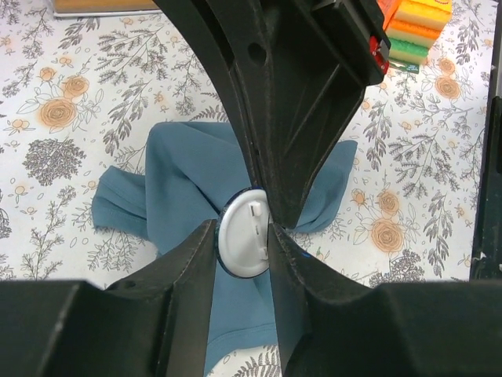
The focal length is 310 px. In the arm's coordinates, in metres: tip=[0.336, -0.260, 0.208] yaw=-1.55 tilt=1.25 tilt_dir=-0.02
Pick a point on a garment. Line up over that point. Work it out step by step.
Garment: pixel (194, 164)
Spot straight below the gripper: (242, 228)
Offset right in the image ≈ -0.032 m
Offset up in the image ≈ 0.095 m
Image right, in the arm's axes = (cos(yaw), sin(yaw)) = (cos(-1.55), sin(-1.55)) = (0.021, -1.000)
Image up, in the arm's axes = (-sin(yaw), cos(yaw)) = (1.000, 0.021)
Move = offset right × image right + offset up × image up = -0.032 × (0.021, -1.000) + 0.095 × (1.000, 0.021) = (0.094, 0.034) m
Goal = tip + move = (0.336, -0.260) + (0.094, 0.034) = (0.430, -0.226) m
Length of the move = √(0.094² + 0.034²) = 0.100 m
Already lined up (within 0.02 m)? 0.100 ≥ 0.02, so no
